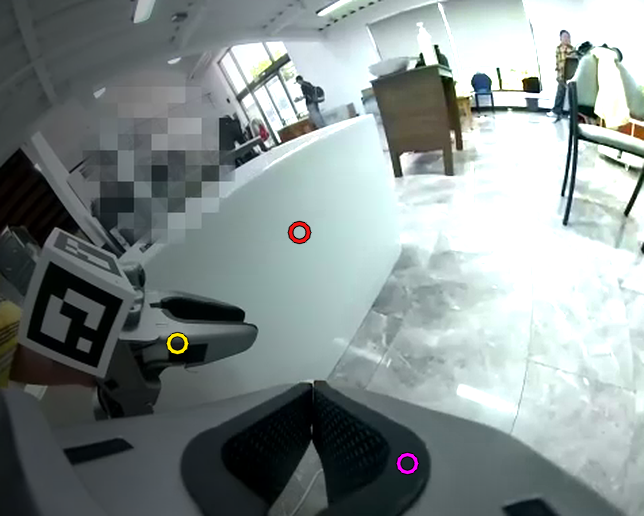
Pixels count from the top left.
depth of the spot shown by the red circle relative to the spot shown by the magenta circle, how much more 38.2 centimetres.
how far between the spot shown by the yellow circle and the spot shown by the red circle 31.7 centimetres.
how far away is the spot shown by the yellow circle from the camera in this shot 12.6 centimetres.
